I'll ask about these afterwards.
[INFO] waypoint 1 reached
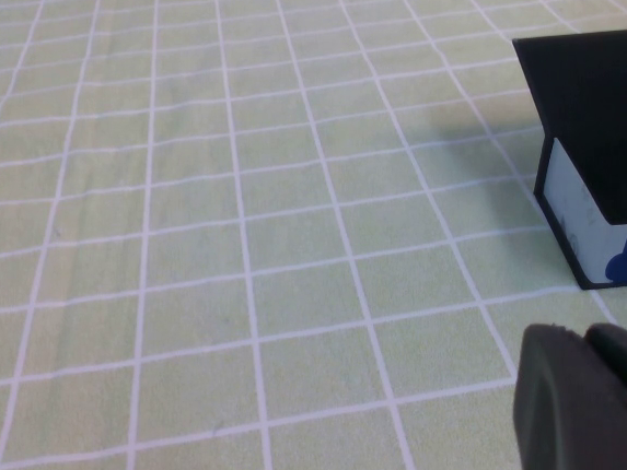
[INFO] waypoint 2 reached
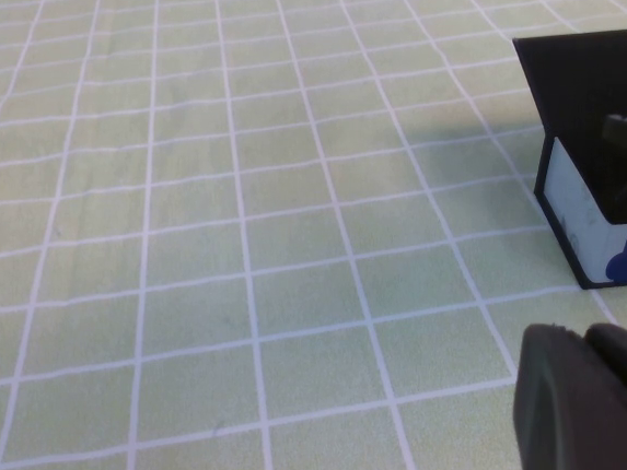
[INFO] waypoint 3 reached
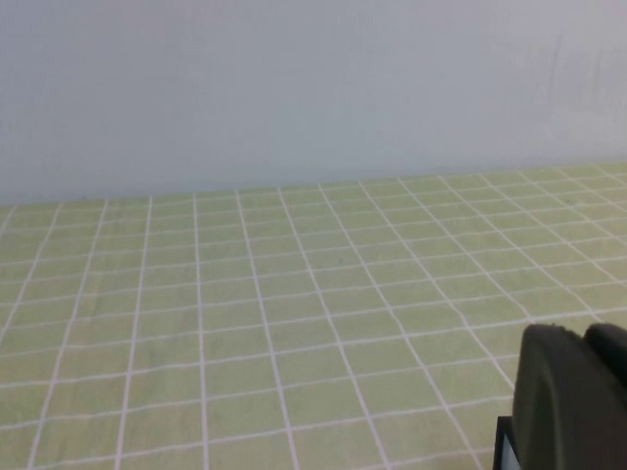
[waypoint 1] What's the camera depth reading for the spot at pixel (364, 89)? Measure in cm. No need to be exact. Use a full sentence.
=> The spot at pixel (364, 89) lies at roughly 41 centimetres from the camera.
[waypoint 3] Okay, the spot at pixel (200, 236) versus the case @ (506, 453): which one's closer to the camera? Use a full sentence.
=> Out of the spot at pixel (200, 236) and the case @ (506, 453), closest to the camera is the case @ (506, 453).
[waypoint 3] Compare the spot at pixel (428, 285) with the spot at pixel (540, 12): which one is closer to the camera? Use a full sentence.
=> Of the spot at pixel (428, 285) and the spot at pixel (540, 12), the lower depth value goes to the spot at pixel (428, 285).
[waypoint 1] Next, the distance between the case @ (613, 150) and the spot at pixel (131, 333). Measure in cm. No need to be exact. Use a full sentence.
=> The real-world distance between the case @ (613, 150) and the spot at pixel (131, 333) is approximately 22 centimetres.
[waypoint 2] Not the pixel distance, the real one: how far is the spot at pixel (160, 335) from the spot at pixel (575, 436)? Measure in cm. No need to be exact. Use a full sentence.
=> From the spot at pixel (160, 335) to the spot at pixel (575, 436) it is 22 centimetres.
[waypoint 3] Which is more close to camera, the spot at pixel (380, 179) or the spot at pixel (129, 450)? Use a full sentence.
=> In the depth comparison of the spot at pixel (380, 179) and the spot at pixel (129, 450), the closer one is the spot at pixel (129, 450).
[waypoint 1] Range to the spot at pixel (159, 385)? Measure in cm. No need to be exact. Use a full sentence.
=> The distance between the lens and the spot at pixel (159, 385) is 26 centimetres.
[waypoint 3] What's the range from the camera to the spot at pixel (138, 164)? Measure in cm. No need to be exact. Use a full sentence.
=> From where the picture was taken, the spot at pixel (138, 164) is about 71 centimetres away.
